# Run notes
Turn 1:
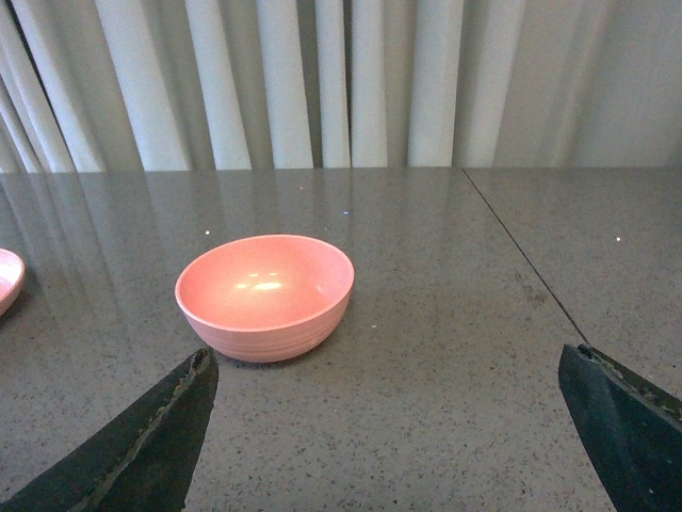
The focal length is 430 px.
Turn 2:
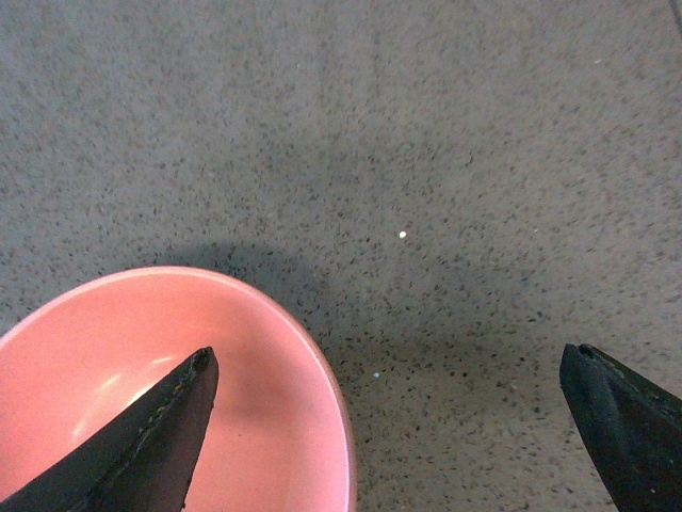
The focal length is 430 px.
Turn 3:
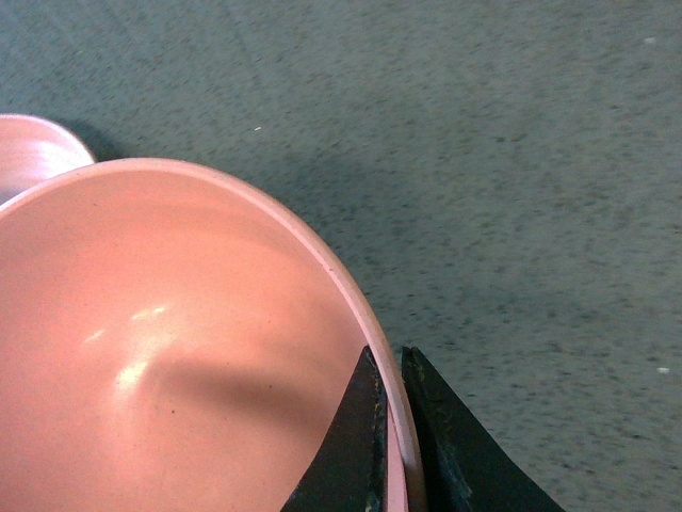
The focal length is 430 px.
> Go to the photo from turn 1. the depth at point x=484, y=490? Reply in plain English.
Point x=484, y=490 sits 239 millimeters from the camera.
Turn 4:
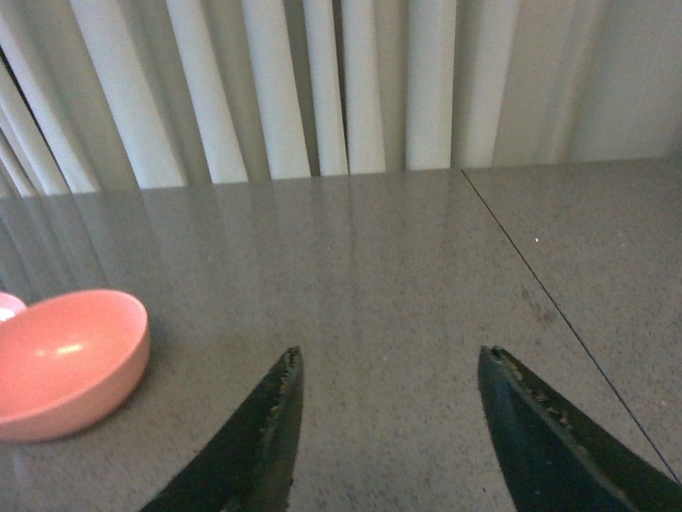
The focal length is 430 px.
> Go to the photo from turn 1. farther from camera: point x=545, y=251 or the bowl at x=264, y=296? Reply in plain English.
From the camera's viewpoint, the farther of point x=545, y=251 and the bowl at x=264, y=296 is point x=545, y=251.
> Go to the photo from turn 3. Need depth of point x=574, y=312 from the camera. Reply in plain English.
The camera is separated from point x=574, y=312 by 196 millimeters.
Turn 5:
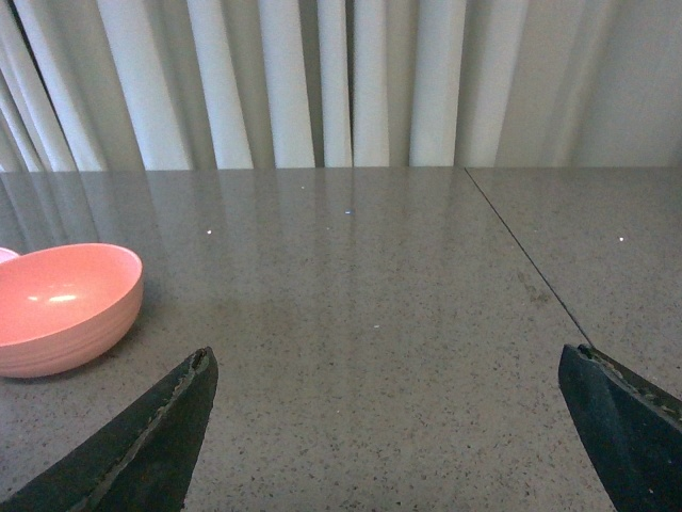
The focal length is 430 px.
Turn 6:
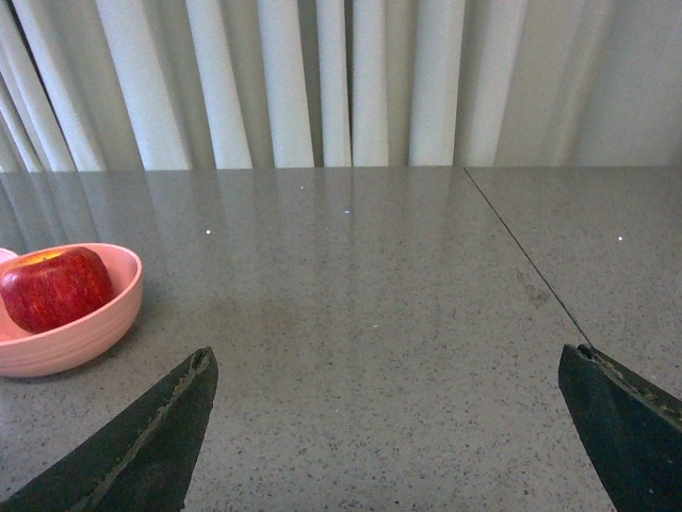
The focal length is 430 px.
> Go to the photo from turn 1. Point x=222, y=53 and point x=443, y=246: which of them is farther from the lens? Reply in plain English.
Between point x=222, y=53 and point x=443, y=246, the greater distance from the camera belongs to point x=222, y=53.
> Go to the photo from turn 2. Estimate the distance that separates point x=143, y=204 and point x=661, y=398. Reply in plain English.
The distance of point x=143, y=204 from point x=661, y=398 is about 235 millimeters.
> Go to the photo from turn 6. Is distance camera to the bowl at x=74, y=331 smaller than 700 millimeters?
Yes
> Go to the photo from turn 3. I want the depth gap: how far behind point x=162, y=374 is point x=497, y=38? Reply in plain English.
Point x=497, y=38 is more remote from the camera than point x=162, y=374 by 117 millimeters.
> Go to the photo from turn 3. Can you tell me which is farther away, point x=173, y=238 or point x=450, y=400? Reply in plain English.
For point x=173, y=238 versus point x=450, y=400, the deeper object is point x=173, y=238.
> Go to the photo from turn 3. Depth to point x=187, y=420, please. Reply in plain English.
The z-distance from the camera to point x=187, y=420 is 133 millimeters.
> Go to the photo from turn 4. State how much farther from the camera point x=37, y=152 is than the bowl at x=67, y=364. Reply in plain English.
The distance from the camera to point x=37, y=152 minus the distance to the bowl at x=67, y=364 comes out to 305 millimeters.
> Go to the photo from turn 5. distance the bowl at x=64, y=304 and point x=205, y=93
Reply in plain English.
A straight line from the bowl at x=64, y=304 to point x=205, y=93 would be 420 millimeters long.
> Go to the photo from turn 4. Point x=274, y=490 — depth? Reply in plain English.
Looking through the camera, point x=274, y=490 is about 74 millimeters away.
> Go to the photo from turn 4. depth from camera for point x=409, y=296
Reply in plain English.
By my estimate, point x=409, y=296 is 435 millimeters from the camera.
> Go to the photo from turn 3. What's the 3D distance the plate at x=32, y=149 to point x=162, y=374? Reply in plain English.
The actual distance between the plate at x=32, y=149 and point x=162, y=374 is close to 224 millimeters.
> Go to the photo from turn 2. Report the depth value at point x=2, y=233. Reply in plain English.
The distance from the camera to point x=2, y=233 is 231 millimeters.
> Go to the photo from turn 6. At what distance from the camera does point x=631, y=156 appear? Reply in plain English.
By my estimate, point x=631, y=156 is 736 millimeters from the camera.
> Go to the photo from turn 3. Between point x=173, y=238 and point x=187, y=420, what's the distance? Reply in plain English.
A straight line from point x=173, y=238 to point x=187, y=420 would be 58 millimeters long.
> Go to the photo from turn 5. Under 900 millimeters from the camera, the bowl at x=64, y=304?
Yes
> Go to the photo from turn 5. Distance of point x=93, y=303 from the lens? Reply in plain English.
Relative to the camera, point x=93, y=303 sits at a depth of 383 millimeters.
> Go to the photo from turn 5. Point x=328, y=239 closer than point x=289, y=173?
Yes
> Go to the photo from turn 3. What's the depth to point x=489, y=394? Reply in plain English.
Measured from the camera, point x=489, y=394 is 191 millimeters away.
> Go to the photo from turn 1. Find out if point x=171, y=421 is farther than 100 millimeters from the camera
No
